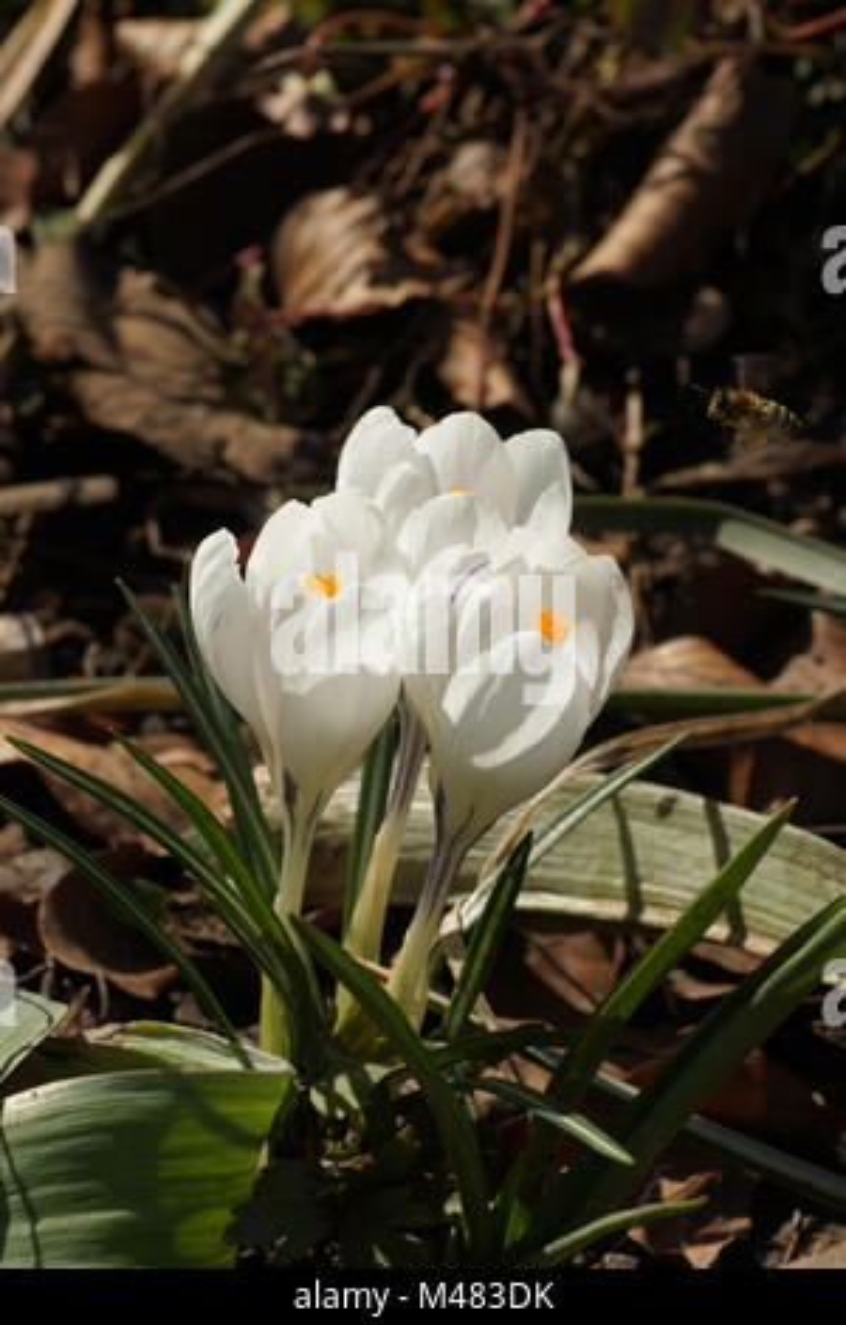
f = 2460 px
For a two-finger grasp, how wide is the white crocus flower seen at <503, 692>? Tell me briefly.
Probably around 27 millimeters.
Between the two, the flower stem seen at <382, 864> and the white crocus flower seen at <503, 692>, which is the larger? Tell me briefly.
Larger one: the white crocus flower.
Using depth, how far is the narrow green foliage seen at <427, 1083> from the green leaf seen at <624, 1010>? Tell me briefly.
The distance is about 32 millimeters.
I'm curious how wide the clump of crocus flowers seen at <418, 641> is. Tell me briefly.
The clump of crocus flowers seen at <418, 641>: about 60 millimeters.
